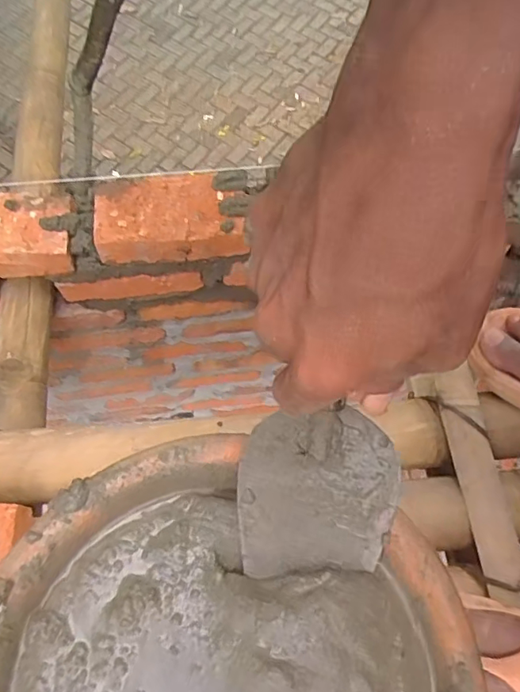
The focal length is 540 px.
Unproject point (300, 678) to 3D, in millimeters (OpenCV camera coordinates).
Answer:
(20, 166, 268)

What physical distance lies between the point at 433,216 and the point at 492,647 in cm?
34.3

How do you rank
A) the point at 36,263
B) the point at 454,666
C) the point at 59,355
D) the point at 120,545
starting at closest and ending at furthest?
the point at 454,666 < the point at 120,545 < the point at 36,263 < the point at 59,355

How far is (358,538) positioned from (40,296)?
0.441m

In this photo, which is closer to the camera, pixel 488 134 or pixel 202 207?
pixel 488 134

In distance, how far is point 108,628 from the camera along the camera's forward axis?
283mm

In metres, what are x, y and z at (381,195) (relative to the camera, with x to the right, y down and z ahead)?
(0.036, -0.044, 0.158)

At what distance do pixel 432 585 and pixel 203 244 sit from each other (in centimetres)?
37.4

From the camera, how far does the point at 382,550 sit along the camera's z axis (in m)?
0.300

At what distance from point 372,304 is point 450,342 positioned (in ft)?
0.110

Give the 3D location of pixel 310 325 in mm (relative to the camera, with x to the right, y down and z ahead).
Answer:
(18, -7, 188)

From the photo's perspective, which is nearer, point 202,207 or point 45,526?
point 45,526

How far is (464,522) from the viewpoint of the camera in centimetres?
43.9

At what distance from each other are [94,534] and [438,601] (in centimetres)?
18.9

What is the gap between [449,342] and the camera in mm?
183

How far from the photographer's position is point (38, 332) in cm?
57.5

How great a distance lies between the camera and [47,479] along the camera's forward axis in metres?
0.439

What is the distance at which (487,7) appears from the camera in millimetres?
135

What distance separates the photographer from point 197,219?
1.747ft

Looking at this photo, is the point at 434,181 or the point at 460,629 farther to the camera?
the point at 460,629

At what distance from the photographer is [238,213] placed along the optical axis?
53.5cm

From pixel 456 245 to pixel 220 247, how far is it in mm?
405

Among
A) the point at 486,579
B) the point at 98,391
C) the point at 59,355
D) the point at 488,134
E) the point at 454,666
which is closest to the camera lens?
the point at 488,134
